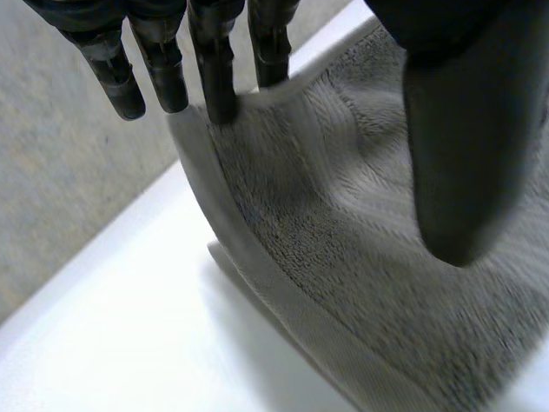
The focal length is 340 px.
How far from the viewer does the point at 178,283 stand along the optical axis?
1.126ft

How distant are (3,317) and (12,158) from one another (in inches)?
9.57

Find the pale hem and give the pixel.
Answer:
(258,250)

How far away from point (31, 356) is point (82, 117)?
1.101 ft

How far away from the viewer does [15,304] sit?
1.709 feet

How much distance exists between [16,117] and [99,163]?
0.395ft

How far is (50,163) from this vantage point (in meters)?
0.511

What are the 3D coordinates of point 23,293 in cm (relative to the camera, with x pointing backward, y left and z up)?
(-52.5, 38.9, -13.6)

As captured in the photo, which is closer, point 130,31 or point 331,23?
point 130,31

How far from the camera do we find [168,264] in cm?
37.8

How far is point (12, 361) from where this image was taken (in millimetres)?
408

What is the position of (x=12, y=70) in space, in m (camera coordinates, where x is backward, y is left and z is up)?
(-0.468, 0.360, 0.186)

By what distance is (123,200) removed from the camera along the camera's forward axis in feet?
1.879

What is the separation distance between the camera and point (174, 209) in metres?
0.467

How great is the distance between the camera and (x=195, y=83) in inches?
23.41

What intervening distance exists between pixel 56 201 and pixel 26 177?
0.166ft

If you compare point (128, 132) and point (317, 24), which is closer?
point (128, 132)

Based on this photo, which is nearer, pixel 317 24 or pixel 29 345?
pixel 29 345
